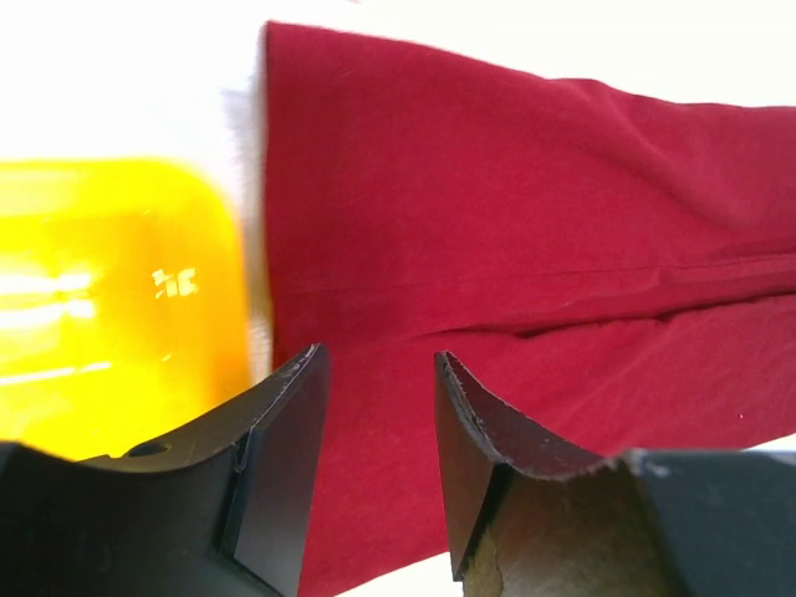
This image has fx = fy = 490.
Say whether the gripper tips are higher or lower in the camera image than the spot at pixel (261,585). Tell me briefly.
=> The gripper tips are higher in the camera image.
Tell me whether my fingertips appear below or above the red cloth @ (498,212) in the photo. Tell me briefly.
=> The fingertips appear below the red cloth @ (498,212) in the photo.
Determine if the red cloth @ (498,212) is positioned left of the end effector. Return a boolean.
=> False
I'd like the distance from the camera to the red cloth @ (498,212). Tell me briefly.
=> Maybe 8.2 inches.
